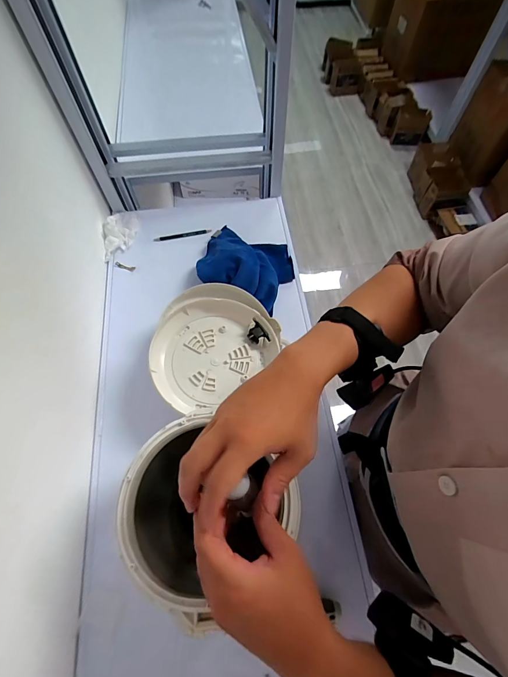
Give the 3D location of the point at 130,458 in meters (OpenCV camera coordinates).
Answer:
(-0.211, 0.204, 0.573)

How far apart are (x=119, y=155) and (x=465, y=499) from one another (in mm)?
880

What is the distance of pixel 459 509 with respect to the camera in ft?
0.897

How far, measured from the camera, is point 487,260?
29.9cm

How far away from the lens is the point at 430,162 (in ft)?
7.095

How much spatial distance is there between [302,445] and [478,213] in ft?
7.997

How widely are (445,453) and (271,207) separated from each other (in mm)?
732

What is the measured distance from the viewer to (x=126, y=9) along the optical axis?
136.8 centimetres

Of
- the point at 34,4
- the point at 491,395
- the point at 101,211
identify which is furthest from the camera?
the point at 101,211

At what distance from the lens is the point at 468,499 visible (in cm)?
26.4

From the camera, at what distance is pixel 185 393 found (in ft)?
1.771

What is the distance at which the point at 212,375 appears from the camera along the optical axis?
0.553 m

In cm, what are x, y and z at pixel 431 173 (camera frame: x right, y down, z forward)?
(104.7, -97.8, 193.7)

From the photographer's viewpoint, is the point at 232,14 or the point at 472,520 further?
the point at 232,14

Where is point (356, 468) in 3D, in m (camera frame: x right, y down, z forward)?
(0.182, 0.230, 0.593)

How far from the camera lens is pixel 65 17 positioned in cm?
141.0

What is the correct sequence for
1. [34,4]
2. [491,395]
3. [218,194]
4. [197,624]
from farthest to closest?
[218,194] → [34,4] → [197,624] → [491,395]

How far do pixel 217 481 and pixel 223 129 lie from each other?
189.6 centimetres

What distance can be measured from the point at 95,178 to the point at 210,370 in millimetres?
492

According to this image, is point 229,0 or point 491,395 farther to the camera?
point 229,0

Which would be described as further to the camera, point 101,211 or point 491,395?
point 101,211

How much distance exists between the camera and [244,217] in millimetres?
886

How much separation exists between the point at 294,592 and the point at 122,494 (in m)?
0.212
